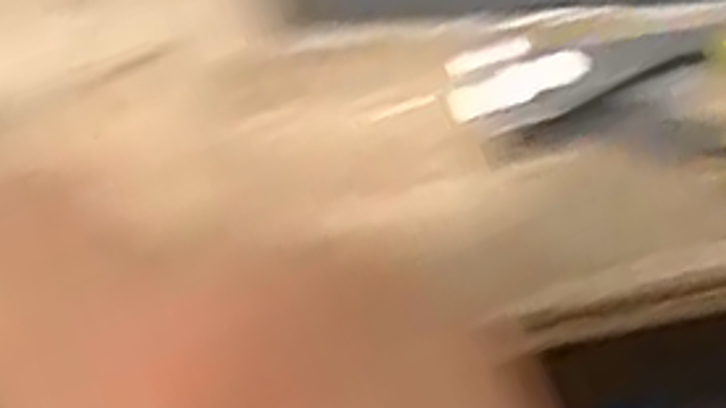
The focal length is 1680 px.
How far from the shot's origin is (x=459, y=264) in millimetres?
381

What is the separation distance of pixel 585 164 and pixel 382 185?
47mm

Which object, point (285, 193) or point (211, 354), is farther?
point (285, 193)

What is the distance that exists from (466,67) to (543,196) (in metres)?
0.041

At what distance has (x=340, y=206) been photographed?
0.388 metres

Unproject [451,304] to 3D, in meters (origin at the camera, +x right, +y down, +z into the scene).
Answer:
(0.020, 0.022, 0.377)

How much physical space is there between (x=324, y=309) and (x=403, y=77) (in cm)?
21.7

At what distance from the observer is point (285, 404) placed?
191 millimetres

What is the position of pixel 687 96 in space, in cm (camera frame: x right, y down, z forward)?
(7.7, -2.6, 39.5)

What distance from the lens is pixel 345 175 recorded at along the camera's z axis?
0.393 m

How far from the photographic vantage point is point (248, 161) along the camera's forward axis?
395mm

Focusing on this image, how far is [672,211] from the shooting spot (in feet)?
1.250

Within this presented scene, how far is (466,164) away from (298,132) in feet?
0.135

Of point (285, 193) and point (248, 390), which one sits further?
point (285, 193)

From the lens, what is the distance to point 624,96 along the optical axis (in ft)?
1.298

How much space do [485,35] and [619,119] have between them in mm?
43

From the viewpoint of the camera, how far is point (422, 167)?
393 mm

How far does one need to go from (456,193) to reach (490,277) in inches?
0.88

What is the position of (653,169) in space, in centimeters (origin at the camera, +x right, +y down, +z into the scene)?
(6.7, -0.8, 38.5)

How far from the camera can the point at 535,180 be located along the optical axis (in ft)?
1.271

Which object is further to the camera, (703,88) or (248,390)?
(703,88)
